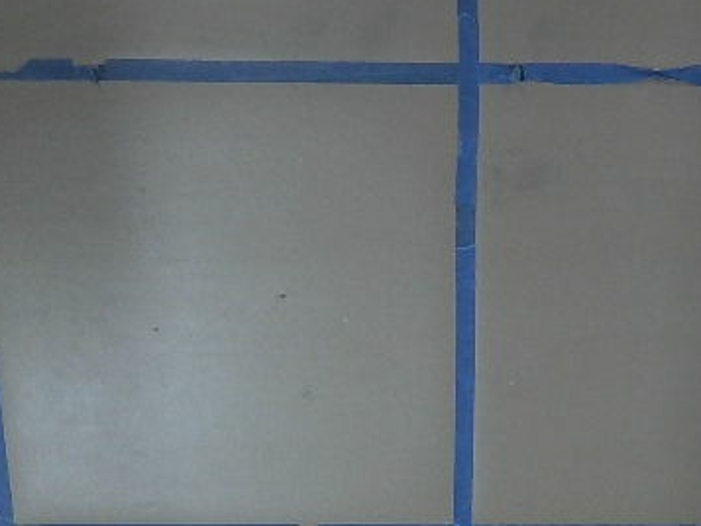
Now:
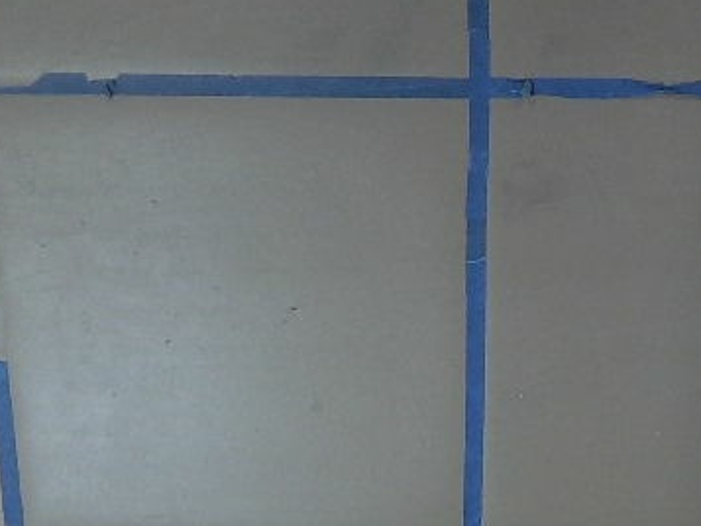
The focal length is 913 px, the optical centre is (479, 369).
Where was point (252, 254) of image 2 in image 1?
[240, 241]
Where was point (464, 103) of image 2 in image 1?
[453, 88]
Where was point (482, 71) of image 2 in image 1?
[471, 57]
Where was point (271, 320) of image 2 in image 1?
[260, 308]
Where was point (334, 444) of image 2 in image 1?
[324, 432]
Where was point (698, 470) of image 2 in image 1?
[687, 456]
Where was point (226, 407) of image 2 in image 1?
[216, 395]
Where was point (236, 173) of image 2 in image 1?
[224, 160]
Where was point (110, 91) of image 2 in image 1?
[97, 76]
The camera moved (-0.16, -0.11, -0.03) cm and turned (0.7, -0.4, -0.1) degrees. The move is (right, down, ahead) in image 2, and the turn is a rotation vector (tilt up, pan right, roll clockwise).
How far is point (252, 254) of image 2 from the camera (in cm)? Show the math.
In image 1: (240, 241)
Lens distortion: small
With the camera's turn undone = (240, 241) rotated by (-0.7, 0.4, 0.1) degrees = (247, 252)
Parallax in x = 247 − 252 = -5 px, too small to triangulate
Depth ≈ 46.1 cm
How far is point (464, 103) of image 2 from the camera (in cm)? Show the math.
In image 1: (453, 88)
Lens distortion: small
With the camera's turn undone = (453, 88) rotated by (-0.7, 0.4, 0.1) degrees = (460, 100)
Parallax in x = 460 − 464 = -4 px, too small to triangulate
Depth ≈ 44.7 cm
